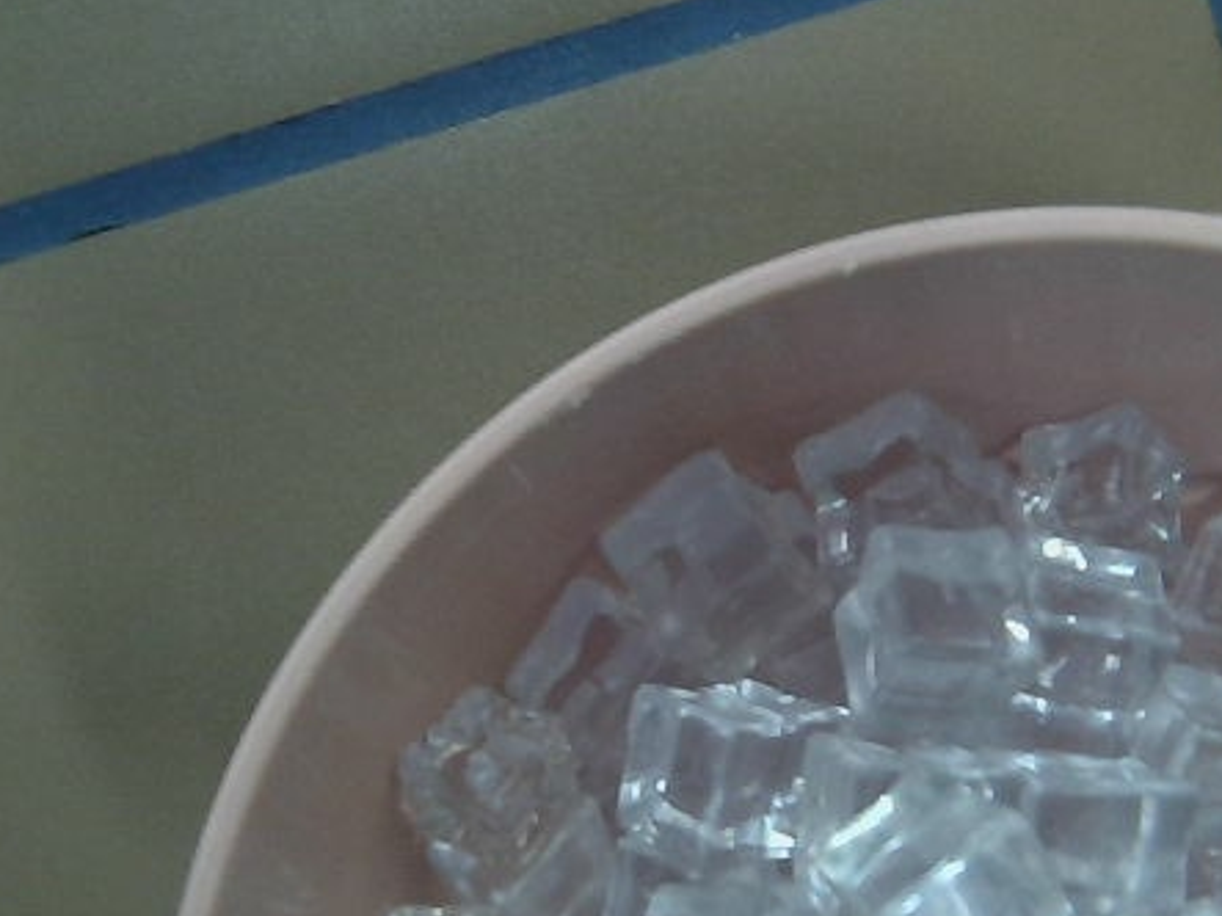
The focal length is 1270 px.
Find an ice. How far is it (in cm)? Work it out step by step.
Position in the image: (933, 627)
Edges: (937, 533), (937, 738)
Size in the image = 738 - 533 = 205 px
Actual size ~ 2.8 cm
Distance from the camera = focal length * actual size / size in the image = 1270 * 2.8 / 205 = 17.3 cm
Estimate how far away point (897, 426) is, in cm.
18.5
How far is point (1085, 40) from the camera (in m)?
0.23
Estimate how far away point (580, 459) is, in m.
0.15
